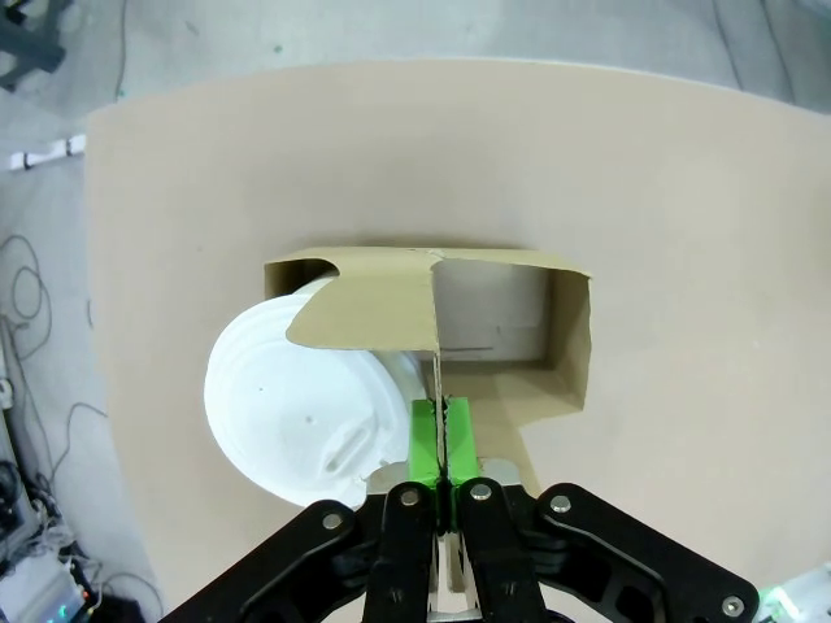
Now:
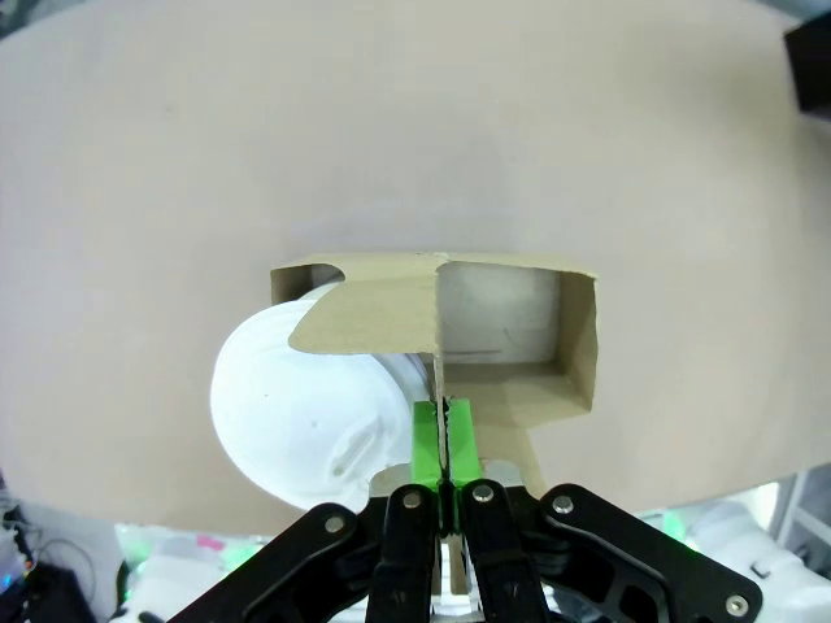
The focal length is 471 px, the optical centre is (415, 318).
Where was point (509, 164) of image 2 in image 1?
[758, 337]
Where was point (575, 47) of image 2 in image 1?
[808, 214]
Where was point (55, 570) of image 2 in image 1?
[117, 601]
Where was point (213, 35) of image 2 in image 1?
[478, 166]
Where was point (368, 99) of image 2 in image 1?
[656, 273]
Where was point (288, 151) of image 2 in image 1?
hidden
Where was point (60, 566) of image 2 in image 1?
[122, 597]
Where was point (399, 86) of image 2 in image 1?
[683, 259]
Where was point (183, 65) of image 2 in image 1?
[442, 203]
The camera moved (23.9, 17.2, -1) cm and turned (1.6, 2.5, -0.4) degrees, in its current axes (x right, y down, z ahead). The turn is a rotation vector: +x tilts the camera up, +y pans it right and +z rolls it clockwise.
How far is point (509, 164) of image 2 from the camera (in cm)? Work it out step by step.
Same point in image 1: (758, 337)
Lens distortion: too large to triangulate
Depth by eye ≈ 40.4 cm
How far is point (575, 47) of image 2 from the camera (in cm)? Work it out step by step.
Same point in image 1: (808, 214)
Lens distortion: too large to triangulate
Depth by eye ≈ 39.2 cm
